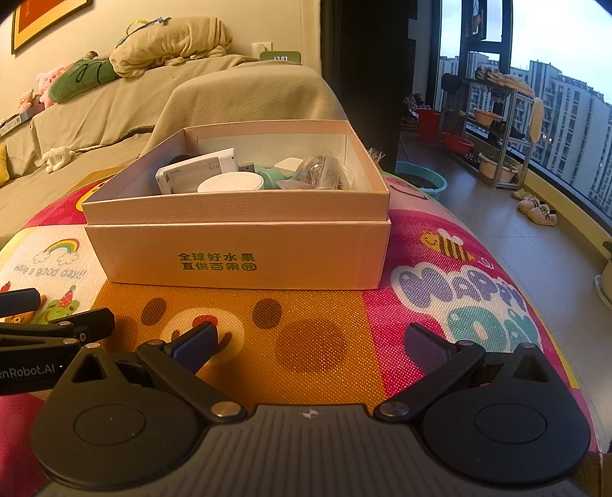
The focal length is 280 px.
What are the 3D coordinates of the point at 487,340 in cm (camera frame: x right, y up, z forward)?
(10.9, -5.1, 14.5)

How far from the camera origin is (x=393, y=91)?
85.8 centimetres

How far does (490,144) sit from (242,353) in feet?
8.16

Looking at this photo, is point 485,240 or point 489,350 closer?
point 489,350

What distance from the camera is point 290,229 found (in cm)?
15.0

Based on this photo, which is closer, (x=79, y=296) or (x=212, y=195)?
(x=212, y=195)

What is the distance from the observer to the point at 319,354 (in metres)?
0.14

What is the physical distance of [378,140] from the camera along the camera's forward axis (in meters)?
0.97

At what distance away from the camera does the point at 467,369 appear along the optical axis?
69 millimetres

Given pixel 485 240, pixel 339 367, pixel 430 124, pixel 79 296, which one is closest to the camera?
pixel 339 367

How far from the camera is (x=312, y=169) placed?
0.24 metres

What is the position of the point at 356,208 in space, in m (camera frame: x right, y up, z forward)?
(0.024, 0.025, 0.146)

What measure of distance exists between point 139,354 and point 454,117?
287.2cm

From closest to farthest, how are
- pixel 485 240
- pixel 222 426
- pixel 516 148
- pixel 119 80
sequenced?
pixel 222 426 → pixel 119 80 → pixel 485 240 → pixel 516 148

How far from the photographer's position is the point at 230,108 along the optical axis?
1.310 feet

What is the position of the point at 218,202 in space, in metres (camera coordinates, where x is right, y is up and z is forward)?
(-0.048, 0.029, 0.142)

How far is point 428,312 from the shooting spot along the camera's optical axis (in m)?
0.16

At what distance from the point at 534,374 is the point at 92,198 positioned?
0.812 feet

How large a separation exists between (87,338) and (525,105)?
2.44 metres

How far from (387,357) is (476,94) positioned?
9.234 ft

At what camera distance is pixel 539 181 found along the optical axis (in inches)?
60.25

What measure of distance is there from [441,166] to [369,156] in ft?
6.96

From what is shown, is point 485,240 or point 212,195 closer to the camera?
point 212,195
